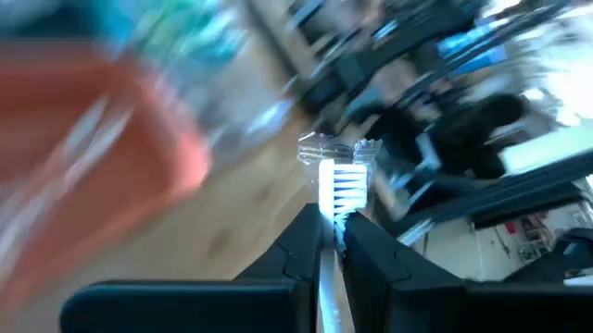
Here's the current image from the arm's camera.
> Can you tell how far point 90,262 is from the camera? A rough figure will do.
25 cm
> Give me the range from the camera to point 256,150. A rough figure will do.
49 cm
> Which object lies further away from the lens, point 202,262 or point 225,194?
point 225,194
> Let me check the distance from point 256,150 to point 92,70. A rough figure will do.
26 cm
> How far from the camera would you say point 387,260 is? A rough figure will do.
6 cm
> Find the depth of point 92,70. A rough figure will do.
27 cm
